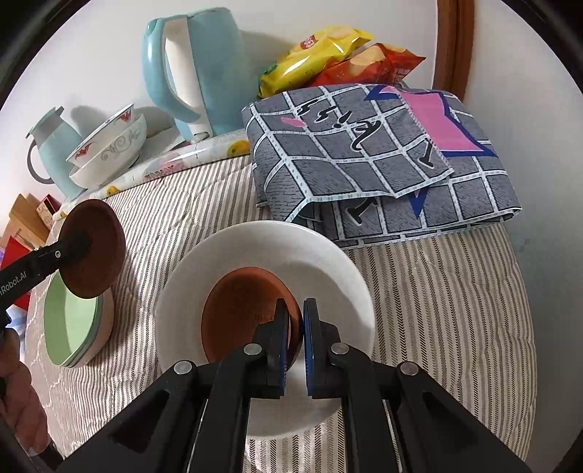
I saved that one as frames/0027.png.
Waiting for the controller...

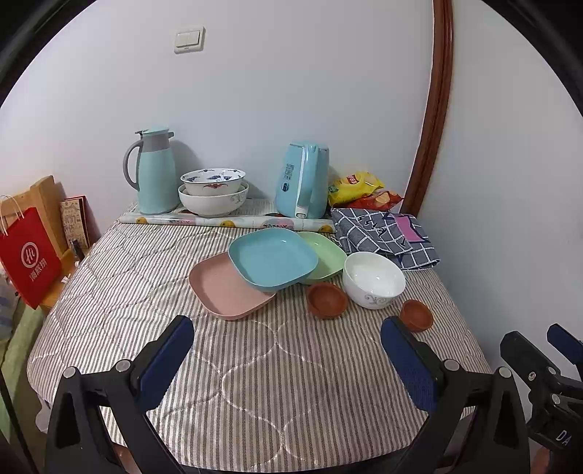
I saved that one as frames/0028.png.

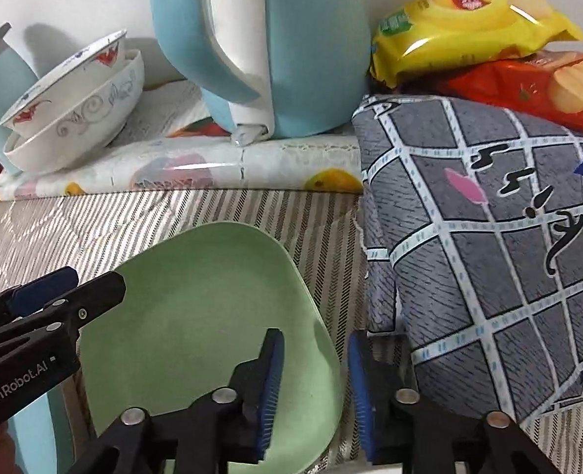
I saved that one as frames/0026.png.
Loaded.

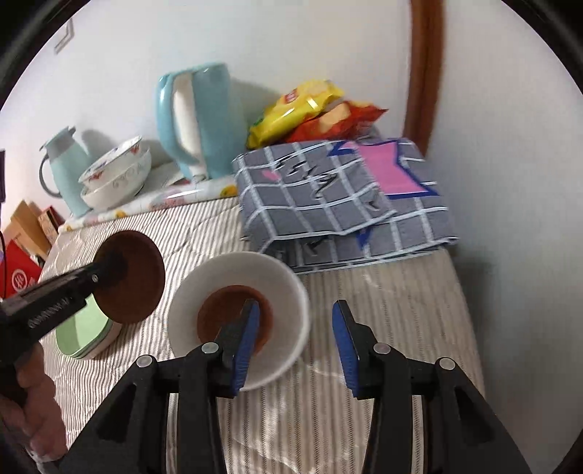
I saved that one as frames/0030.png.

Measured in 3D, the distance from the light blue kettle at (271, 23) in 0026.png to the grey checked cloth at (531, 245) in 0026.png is 19.1 cm.
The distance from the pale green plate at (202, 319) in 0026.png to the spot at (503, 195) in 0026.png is 17.8 cm.
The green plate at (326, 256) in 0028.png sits 48.7 cm from the camera.
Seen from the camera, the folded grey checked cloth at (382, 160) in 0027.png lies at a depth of 17.9 cm.
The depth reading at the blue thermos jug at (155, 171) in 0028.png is 49.4 cm.
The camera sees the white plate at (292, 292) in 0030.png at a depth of 18.3 cm.
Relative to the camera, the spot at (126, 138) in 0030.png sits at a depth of 39.7 cm.
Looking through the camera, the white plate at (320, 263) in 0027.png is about 12.7 cm away.
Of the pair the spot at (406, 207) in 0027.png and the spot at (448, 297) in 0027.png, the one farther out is the spot at (406, 207) in 0027.png.
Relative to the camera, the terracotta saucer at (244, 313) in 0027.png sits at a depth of 13.0 cm.
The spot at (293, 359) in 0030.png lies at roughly 14.3 cm from the camera.
